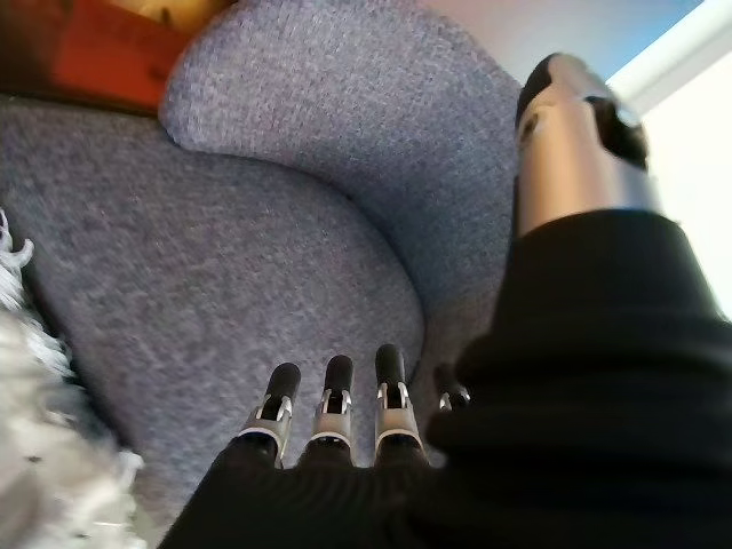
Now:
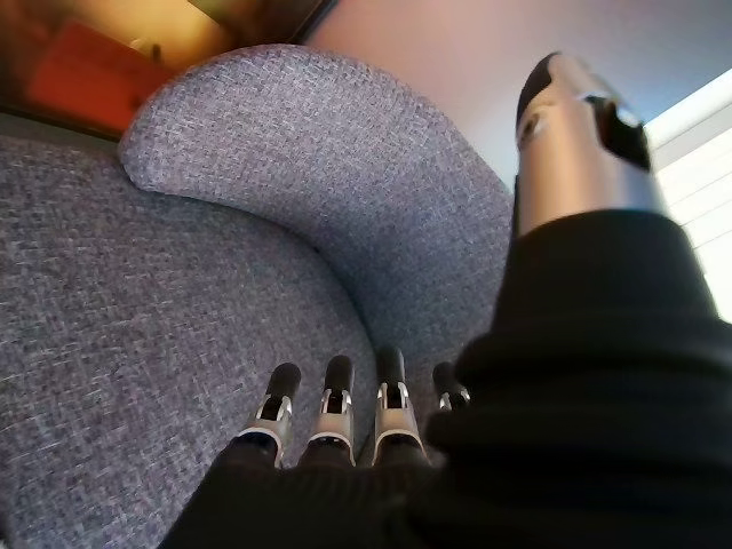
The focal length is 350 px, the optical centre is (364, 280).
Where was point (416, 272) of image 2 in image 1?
[451, 206]
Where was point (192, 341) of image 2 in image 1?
[256, 281]
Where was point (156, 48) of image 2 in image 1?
[165, 11]
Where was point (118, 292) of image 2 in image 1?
[187, 241]
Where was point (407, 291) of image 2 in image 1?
[443, 226]
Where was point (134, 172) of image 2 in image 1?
[177, 133]
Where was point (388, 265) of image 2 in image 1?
[422, 203]
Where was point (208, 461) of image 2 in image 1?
hidden
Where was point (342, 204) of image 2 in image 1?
[371, 145]
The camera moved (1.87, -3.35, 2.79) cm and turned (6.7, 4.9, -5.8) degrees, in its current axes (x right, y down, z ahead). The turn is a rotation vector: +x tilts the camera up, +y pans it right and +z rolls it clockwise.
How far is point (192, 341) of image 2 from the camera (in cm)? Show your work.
Same point in image 1: (256, 281)
Lens distortion: small
With the camera's turn undone = (256, 281) rotated by (-6.7, -4.9, 5.8) degrees = (220, 310)
Parallax in y = 310 - 341 = -31 px
Pixels from centre = 310 - 280 = 30 px
Depth = (focal length * move down - pixels from centre * move ahead) / parallax = (350 * (-3.35) - 30 * 2.79) / (-31) = (-1172.5 - 83.7) / (-31) = -1256.2 / (-31) = 40.5 cm
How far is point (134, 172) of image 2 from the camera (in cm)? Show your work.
Same point in image 1: (177, 133)
Lens distortion: small
With the camera's turn undone = (177, 133) rotated by (-6.7, -4.9, 5.8) degrees = (160, 154)
Parallax in x = 160 - 134 = 26 px
Pixels from centre = 160 - 364 = -204 px
Depth = (focal length * move right - pixels from centre * move ahead) / parallax = (350 * 1.87 - (-204) * 2.79) / 26 = (654.5 - (-569.16)) / 26 = 1223.66 / 26 = 47.1 cm
